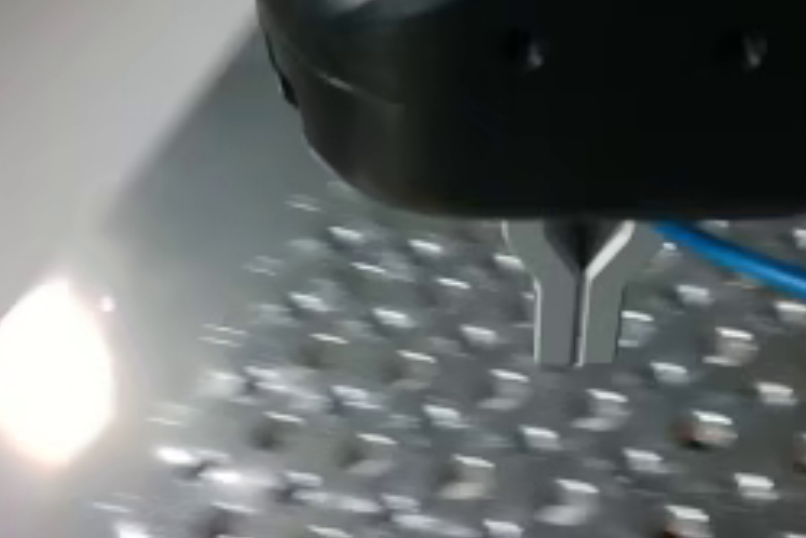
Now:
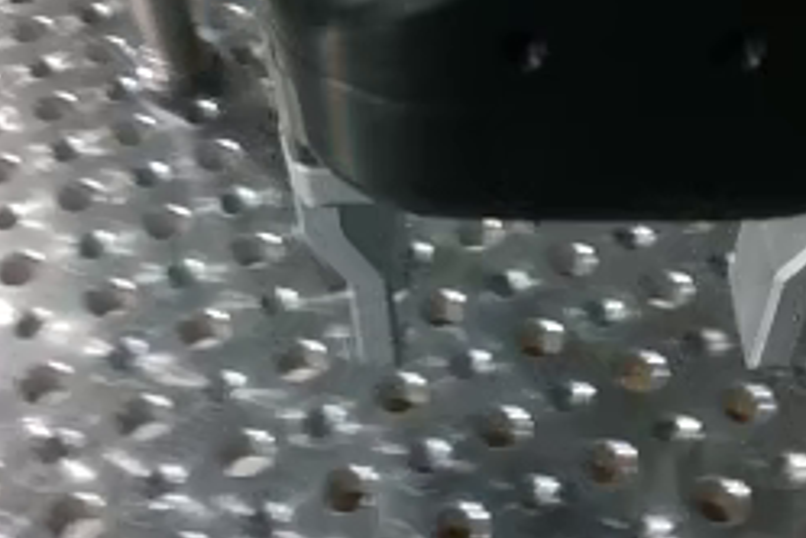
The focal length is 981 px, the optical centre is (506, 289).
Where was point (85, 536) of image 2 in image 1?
out of view
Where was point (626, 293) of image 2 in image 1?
out of view
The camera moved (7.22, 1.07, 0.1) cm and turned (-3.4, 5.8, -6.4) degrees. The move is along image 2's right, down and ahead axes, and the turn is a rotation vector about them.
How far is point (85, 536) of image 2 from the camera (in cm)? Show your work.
In image 1: out of view, so can't triangulate
Depth by eye: about 16.3 cm
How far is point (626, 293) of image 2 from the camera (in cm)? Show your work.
In image 1: out of view, so can't triangulate
Depth by eye: about 19.4 cm
